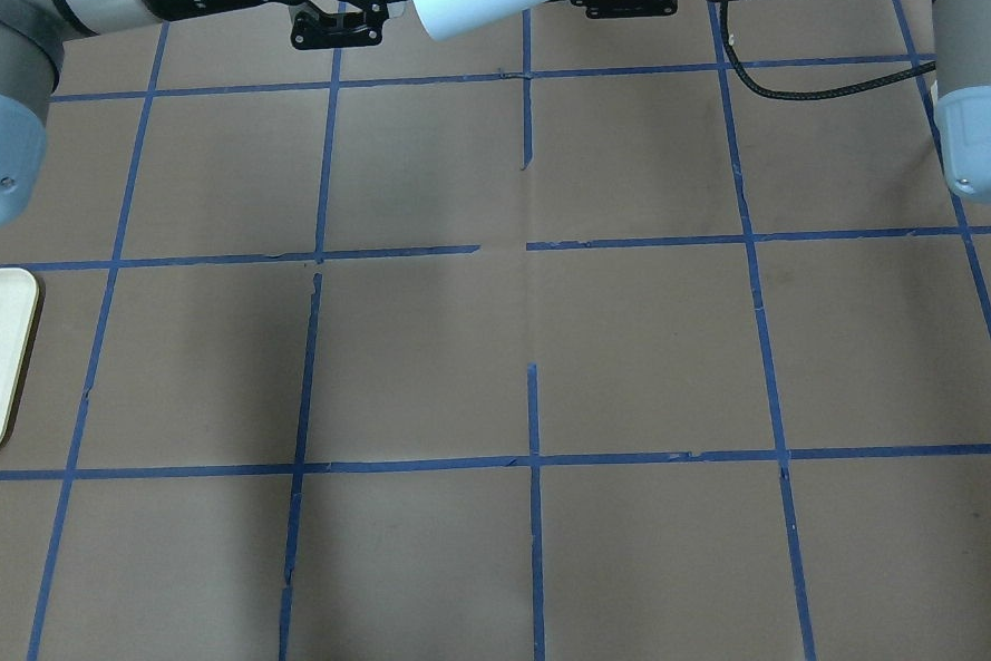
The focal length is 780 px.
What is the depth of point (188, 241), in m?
0.913
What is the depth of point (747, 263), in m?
0.864
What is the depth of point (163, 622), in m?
0.743
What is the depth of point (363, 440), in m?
0.802
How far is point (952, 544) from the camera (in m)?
0.740
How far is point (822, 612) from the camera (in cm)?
71.7
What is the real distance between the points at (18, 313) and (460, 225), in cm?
50.9
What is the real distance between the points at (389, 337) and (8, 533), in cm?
42.5
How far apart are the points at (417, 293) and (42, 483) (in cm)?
43.0
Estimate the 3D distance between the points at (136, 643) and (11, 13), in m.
0.593
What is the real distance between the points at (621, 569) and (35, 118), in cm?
60.9
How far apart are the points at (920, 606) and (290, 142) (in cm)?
83.7
